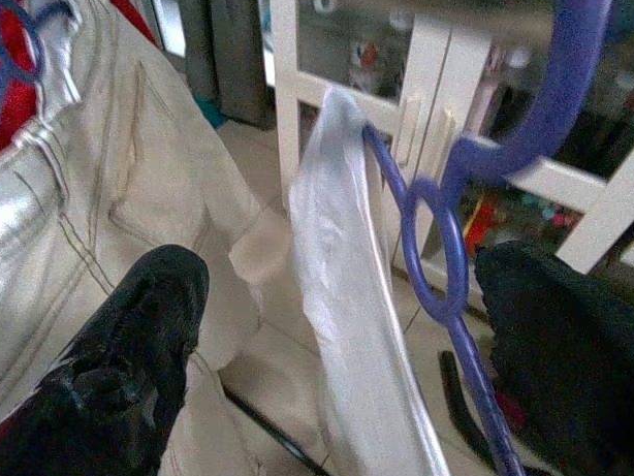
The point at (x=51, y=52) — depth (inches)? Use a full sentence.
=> From the lens, the point at (x=51, y=52) is about 8.7 in away.
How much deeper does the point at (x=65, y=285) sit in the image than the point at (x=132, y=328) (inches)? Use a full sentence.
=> The range offset of the point at (x=65, y=285) beyond the point at (x=132, y=328) is 7.0 in.
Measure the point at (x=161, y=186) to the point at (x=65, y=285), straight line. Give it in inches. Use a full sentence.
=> The real-world distance between the point at (x=161, y=186) and the point at (x=65, y=285) is approximately 4.5 in.
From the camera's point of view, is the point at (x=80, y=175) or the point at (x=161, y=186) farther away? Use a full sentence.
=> Between the point at (x=161, y=186) and the point at (x=80, y=175), the greater distance from the camera belongs to the point at (x=161, y=186).
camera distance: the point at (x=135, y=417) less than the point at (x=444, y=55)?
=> Yes.
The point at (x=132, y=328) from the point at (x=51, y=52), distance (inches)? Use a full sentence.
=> The direct distance between the point at (x=132, y=328) and the point at (x=51, y=52) works out to 8.8 in.
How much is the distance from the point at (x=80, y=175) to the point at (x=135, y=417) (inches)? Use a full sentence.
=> The distance of the point at (x=80, y=175) from the point at (x=135, y=417) is about 8.8 in.
